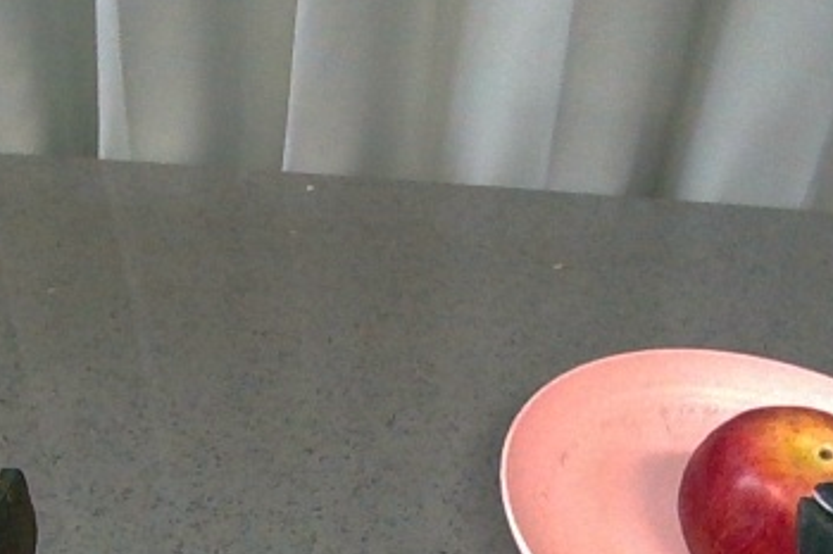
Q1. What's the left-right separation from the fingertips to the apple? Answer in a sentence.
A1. The lateral move that lines the hand up with the apple is 6.3 inches right.

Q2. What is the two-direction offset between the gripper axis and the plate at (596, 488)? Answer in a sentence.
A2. In the gripper's own frame, pointing the fingers straight at the plate at (596, 488) calls for a shift of 4.8 inches right and 8.8 inches down.

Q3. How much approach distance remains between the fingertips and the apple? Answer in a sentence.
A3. Moving straight along its axis, the tool tip reaches the level of the apple after 7.9 inches.

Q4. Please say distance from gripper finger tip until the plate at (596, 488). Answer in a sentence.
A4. The Euclidean distance from the gripper fingertips to the plate is 14.5 inches.

